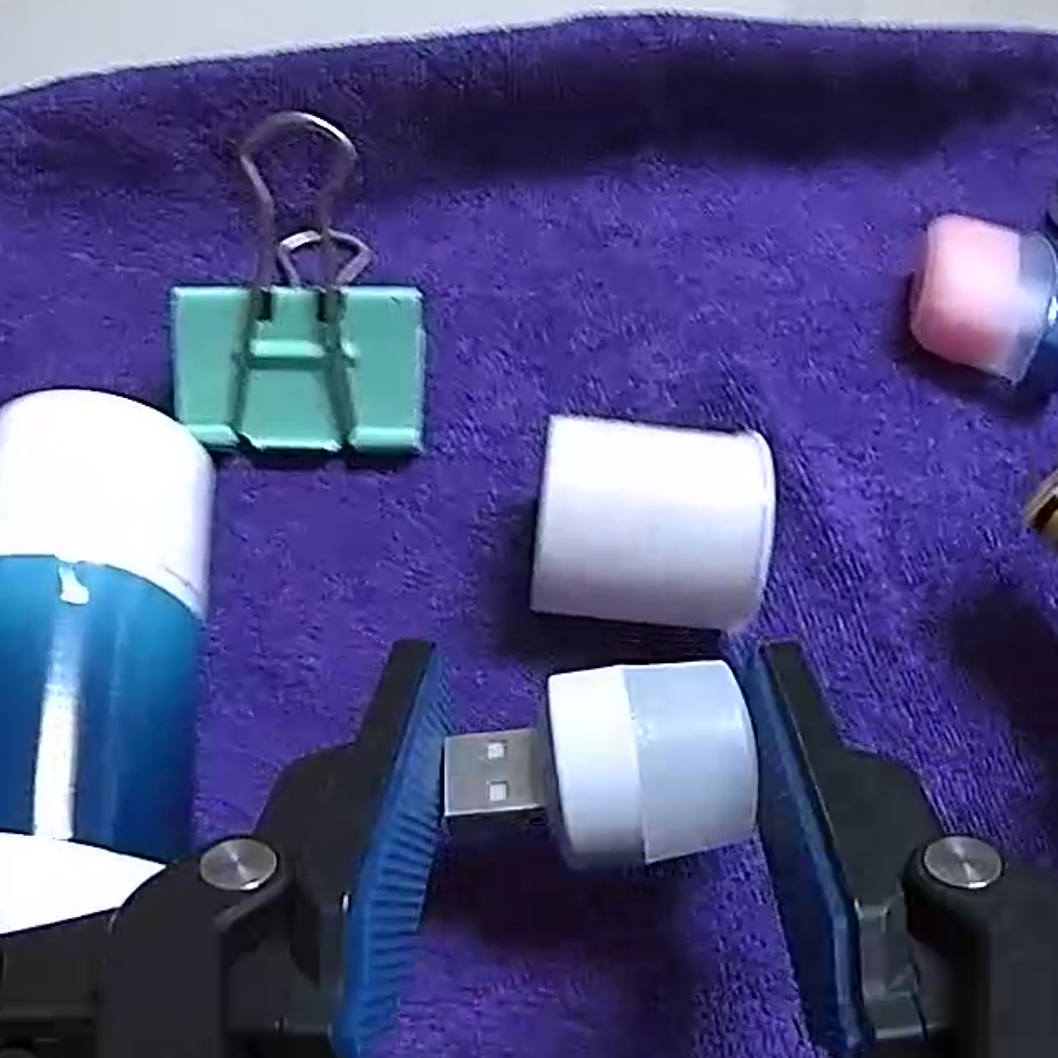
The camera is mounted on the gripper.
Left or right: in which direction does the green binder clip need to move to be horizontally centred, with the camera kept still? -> right
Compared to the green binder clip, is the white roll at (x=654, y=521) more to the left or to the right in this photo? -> right
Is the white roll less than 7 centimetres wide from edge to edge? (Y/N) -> Y.
